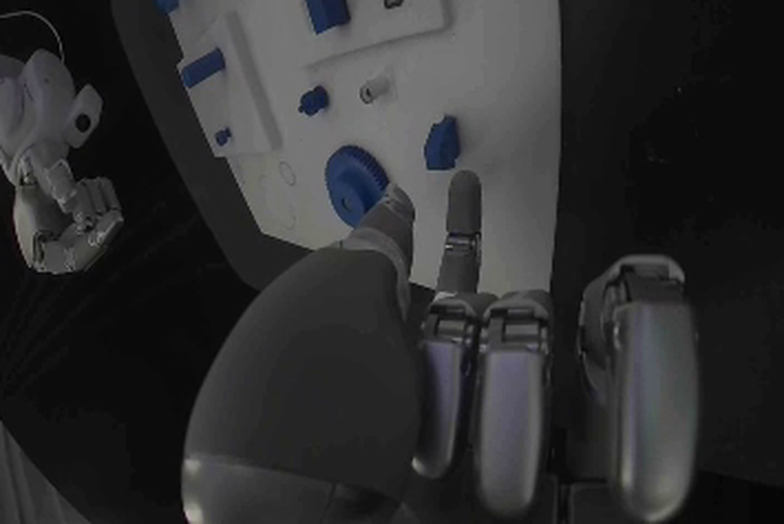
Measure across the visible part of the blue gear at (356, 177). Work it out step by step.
Real size ~ 4.4 cm
Endpoints: (332, 202), (374, 160)
Size in pixels = sqrt((374 - 332)**2 + (202 - 160)**2) = 59 px
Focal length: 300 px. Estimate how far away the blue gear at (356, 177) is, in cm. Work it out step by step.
Distance = focal length * real size / size in pixels = 300 * 4.4 / 59 = 22.4 cm
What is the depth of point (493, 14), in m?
0.117
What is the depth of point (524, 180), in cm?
15.7
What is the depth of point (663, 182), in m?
0.115
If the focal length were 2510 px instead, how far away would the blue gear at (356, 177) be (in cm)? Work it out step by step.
Distance = focal length * real size / size in pixels = 2510 * 4.4 / 59 = 187.2 cm
